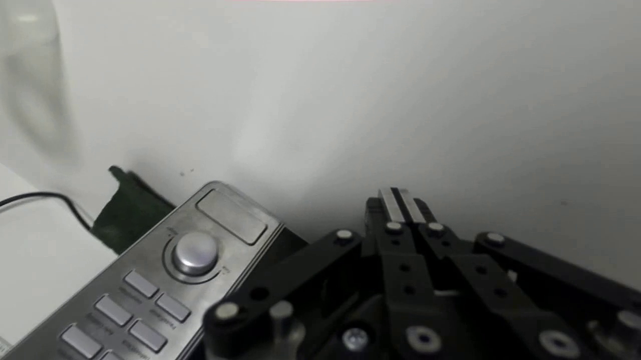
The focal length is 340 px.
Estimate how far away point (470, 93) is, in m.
0.203
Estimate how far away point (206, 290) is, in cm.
24.7
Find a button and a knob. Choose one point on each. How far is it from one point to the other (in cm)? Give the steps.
Button: at (143, 333), depth ≈ 21.4 cm
Knob: at (197, 246), depth ≈ 25.3 cm
Difference in the image plane ≈ 5.1 cm
Depth difference = 25.3 - 21.4 = 3.9 cm
Straight-line distance = sqrt(difference in the image plane^2 + depth difference^2) = sqrt(5.1^2 + 3.9^2) = 6.4 cm
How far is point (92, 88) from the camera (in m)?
0.347
